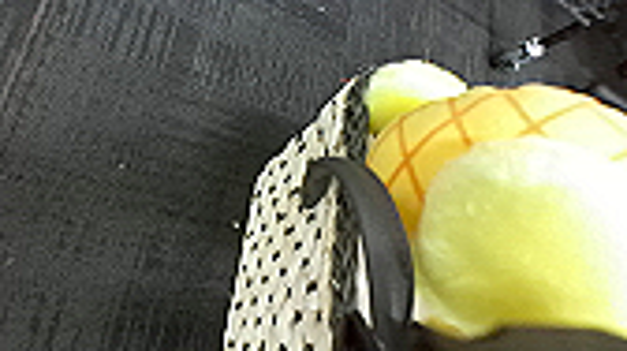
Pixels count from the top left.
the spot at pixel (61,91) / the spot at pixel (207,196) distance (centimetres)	21.2
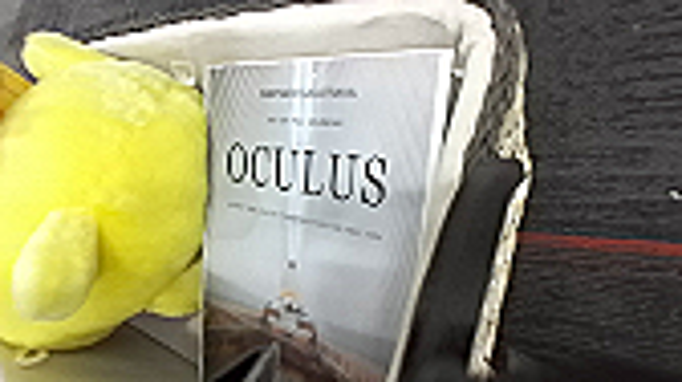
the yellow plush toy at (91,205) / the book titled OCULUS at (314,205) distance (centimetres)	13.5
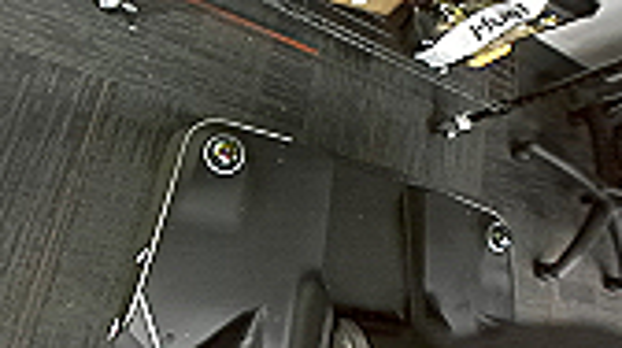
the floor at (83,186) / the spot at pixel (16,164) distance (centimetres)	10.7
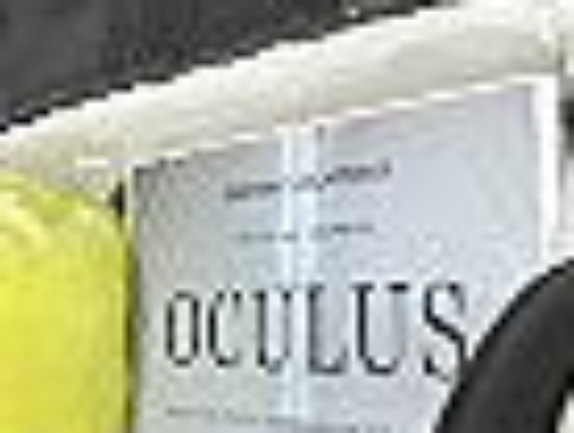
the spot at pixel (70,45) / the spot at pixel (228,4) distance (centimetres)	49.8
